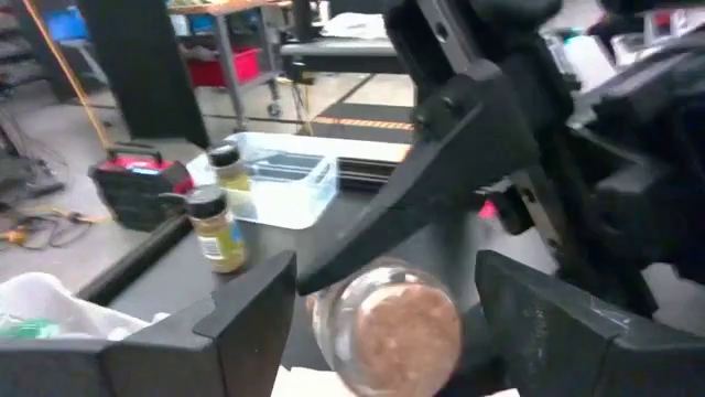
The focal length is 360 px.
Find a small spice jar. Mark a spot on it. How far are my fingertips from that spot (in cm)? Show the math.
Where the fingertips would meet: at (388, 264), depth ≈ 11.0 cm
Small spice jar: at (212, 218), depth ≈ 39.7 cm
Ahead = object depth − fingertip depth = 39.7 − 11.0 = 28.7 cm
Right of the fingertips ≈ -17.0 cm
Down from the fingertips ≈ 0.0 cm
Straight-line distance = √(ahead² + right² + down²) = √(28.7² + (-17.0)² + 0.0²) = 33.4 cm
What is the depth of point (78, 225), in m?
2.089
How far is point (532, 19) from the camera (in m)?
0.096
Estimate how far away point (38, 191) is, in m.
2.456
